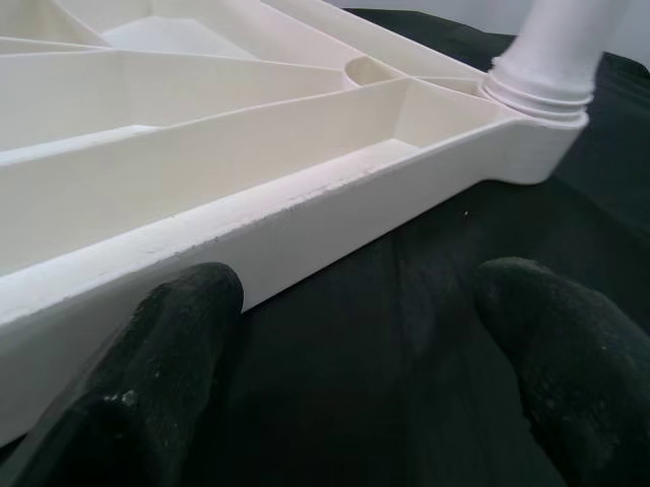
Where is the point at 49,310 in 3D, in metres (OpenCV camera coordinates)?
(-0.051, 0.013, 0.076)

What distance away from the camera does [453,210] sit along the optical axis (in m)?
0.191

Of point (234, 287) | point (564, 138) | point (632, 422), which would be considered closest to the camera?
point (632, 422)

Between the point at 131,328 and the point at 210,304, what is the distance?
1.7 centimetres

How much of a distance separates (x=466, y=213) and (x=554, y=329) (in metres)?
0.123

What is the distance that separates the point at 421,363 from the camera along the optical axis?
0.402ft

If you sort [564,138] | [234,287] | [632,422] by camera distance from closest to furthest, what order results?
[632,422], [234,287], [564,138]

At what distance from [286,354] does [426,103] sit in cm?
15.3

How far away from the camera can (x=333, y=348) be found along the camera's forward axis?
0.402 feet

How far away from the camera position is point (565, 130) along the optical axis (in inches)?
7.95

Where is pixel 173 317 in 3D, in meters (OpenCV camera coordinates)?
(-0.026, 0.014, 0.071)

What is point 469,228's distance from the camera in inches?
7.16

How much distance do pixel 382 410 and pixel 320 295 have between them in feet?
0.137

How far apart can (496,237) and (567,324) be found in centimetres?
11.4

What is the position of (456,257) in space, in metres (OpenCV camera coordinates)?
(0.052, 0.007, 0.164)

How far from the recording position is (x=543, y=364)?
0.242 ft

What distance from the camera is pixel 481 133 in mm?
166

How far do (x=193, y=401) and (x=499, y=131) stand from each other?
0.166 metres

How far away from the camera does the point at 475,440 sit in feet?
0.351

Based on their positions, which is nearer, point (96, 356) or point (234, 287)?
point (96, 356)

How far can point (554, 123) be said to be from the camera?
200 millimetres

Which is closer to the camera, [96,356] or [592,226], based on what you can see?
[96,356]

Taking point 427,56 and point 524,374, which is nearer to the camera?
point 524,374
